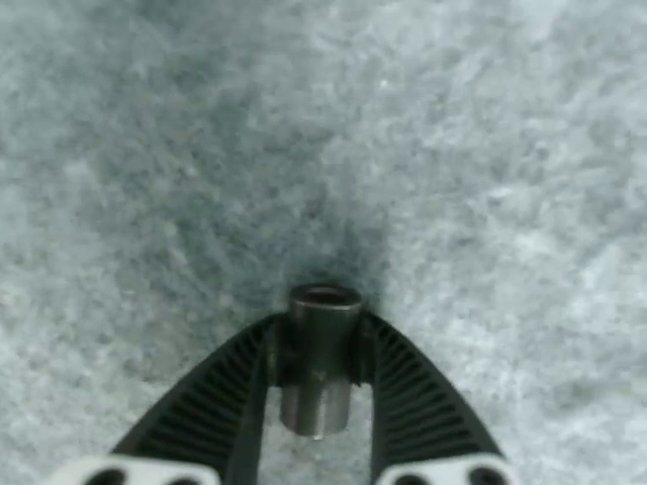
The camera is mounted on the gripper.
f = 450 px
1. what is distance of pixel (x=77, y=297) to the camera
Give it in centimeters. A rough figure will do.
12 cm
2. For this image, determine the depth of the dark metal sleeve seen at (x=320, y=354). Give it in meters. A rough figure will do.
0.11 m
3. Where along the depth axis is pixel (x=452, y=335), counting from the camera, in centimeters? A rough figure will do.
11 cm
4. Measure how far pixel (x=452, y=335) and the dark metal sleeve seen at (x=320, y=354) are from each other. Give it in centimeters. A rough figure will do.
3 cm
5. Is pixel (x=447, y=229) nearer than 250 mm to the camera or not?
yep
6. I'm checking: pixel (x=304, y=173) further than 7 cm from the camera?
yep
